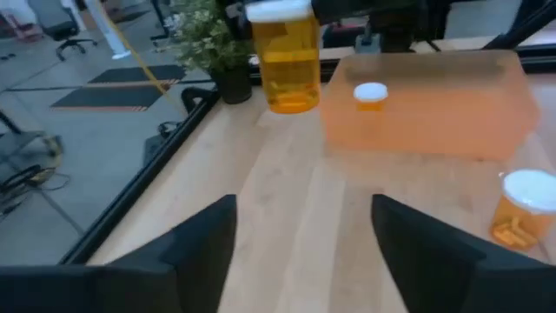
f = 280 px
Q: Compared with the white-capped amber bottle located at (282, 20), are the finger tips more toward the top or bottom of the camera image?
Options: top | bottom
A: bottom
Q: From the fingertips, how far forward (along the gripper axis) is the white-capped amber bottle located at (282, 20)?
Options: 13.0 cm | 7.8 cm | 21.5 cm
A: 7.8 cm
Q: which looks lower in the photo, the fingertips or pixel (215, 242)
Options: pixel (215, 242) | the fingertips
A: pixel (215, 242)
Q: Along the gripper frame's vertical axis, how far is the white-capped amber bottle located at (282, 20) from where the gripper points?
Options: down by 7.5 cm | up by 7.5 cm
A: up by 7.5 cm
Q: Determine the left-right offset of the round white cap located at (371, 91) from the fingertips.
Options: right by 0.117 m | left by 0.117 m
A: right by 0.117 m
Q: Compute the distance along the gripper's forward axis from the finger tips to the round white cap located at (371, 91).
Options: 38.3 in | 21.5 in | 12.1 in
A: 12.1 in
